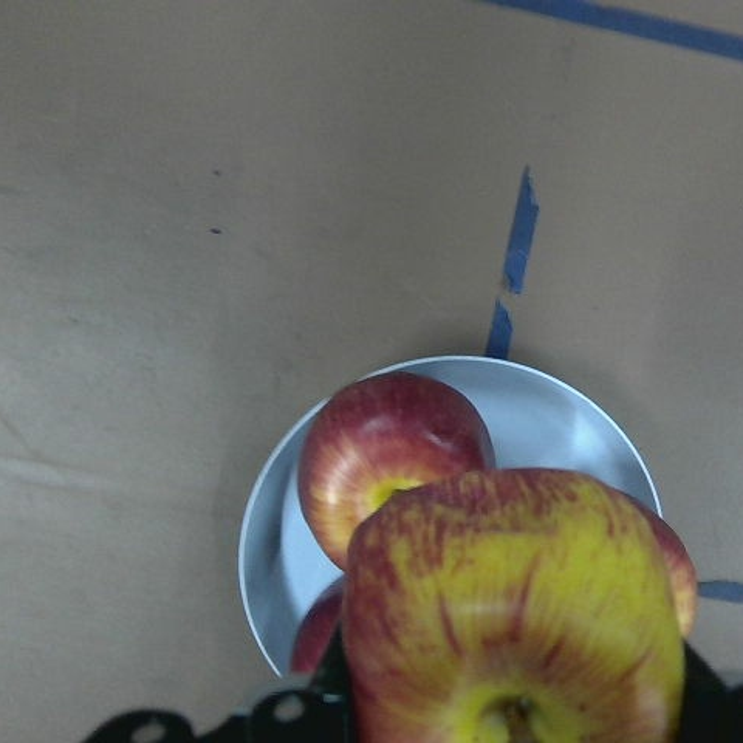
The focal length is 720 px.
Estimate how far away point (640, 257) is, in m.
0.310
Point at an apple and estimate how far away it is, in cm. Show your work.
Location: (508, 610)
Opposite edges: (342, 606), (672, 606)
Size in pixels = 672 - 342 = 330 px
Actual size ≈ 5.8 cm
Distance from the camera = focal length × actual size / size in pixels = 720 × 5.8 / 330 = 12.7 cm
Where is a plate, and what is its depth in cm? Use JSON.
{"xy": [542, 424], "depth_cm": 31.5}
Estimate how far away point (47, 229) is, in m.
0.298
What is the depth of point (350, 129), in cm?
29.7
